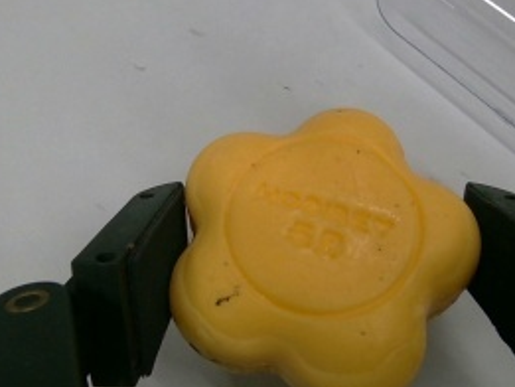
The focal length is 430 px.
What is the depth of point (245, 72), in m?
0.136
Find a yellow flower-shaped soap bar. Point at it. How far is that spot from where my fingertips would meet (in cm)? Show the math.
Where the fingertips would meet: pixel (319, 220), depth ~ 11.2 cm
Yellow flower-shaped soap bar: pixel (326, 255), depth ~ 7.0 cm
Forward = object depth - fingertip depth = 7.0 - 11.2 = -4.2 cm
Right of the fingertips ~ -0.2 cm
Down from the fingertips ~ 0.3 cm
Straight-line distance = sqrt(forward**2 + right**2 + down**2) = sqrt((-4.2)**2 + (-0.2)**2 + 0.3**2) = 4.2 cm
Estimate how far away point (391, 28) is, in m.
0.146
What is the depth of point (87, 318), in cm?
6.6
